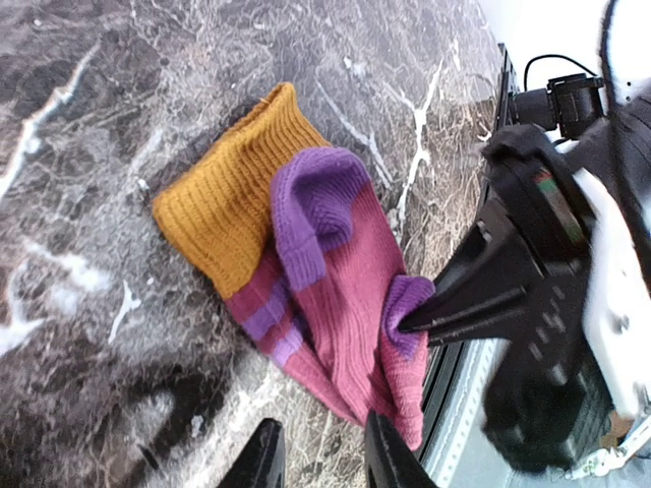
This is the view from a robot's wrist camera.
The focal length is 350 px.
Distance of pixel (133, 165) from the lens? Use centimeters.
9.1 centimeters
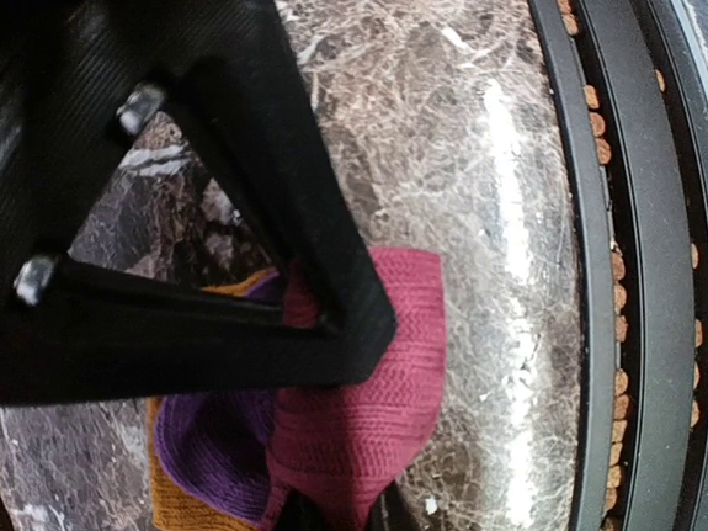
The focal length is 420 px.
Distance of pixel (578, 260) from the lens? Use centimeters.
10.2 centimeters
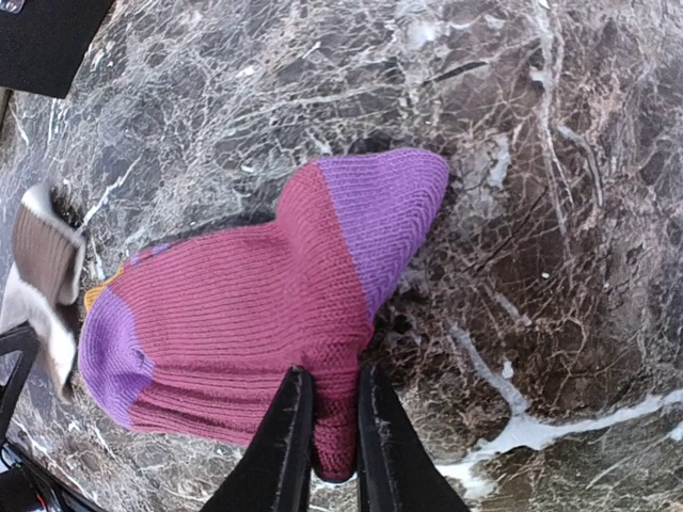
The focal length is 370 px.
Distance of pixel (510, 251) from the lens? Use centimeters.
9.6 centimeters
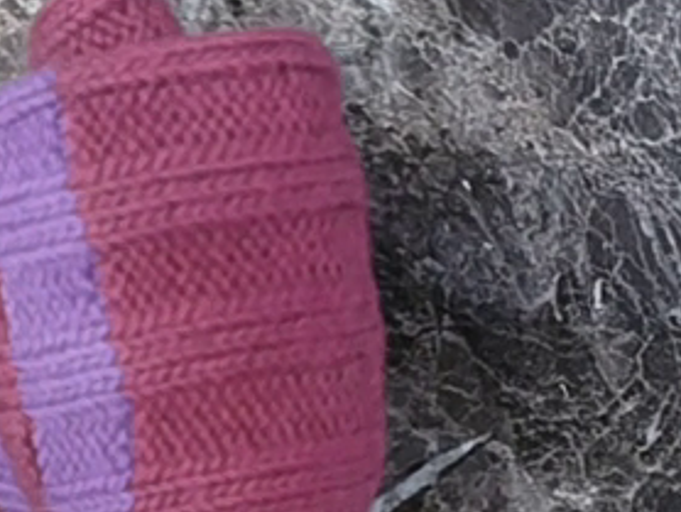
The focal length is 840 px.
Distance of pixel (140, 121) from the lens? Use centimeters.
6.5 centimeters
